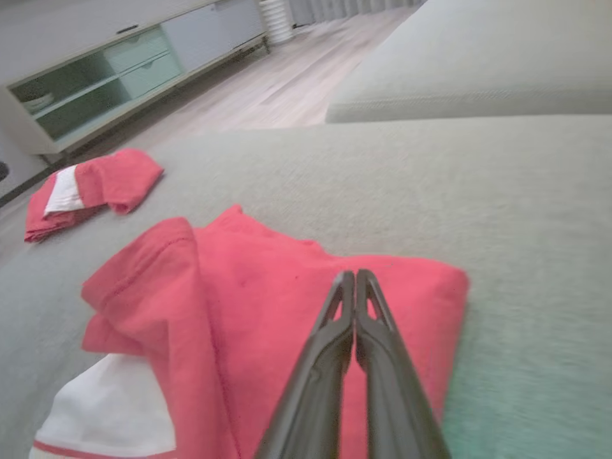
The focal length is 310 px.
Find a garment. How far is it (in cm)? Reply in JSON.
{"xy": [111, 180], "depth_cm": 35.6}
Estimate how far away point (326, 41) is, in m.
2.647
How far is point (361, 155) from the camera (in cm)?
31.5
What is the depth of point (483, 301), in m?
0.167
